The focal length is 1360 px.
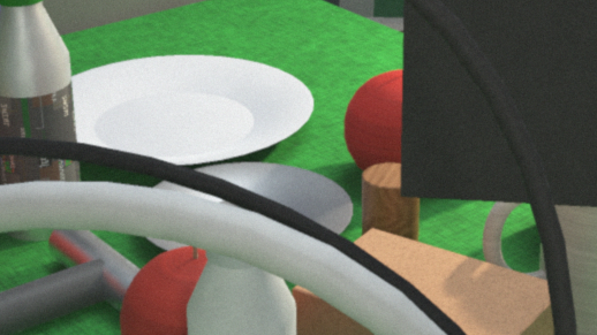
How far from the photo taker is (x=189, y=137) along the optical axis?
100.6 cm

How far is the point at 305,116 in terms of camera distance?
39.40 inches

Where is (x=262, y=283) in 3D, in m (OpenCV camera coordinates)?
(-0.016, 0.051, 0.598)

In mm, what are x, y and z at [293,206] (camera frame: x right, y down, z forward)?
(-3, 26, 901)

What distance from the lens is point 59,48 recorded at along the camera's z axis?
0.84 m

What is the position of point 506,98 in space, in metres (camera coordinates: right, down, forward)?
(0.062, -0.021, 0.408)

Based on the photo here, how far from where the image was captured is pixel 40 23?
2.713ft

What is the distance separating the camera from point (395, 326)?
35.7 cm

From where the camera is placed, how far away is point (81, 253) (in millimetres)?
810

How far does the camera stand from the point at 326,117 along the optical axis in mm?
1046

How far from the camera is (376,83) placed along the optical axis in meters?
0.91

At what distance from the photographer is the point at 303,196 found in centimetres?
90.4
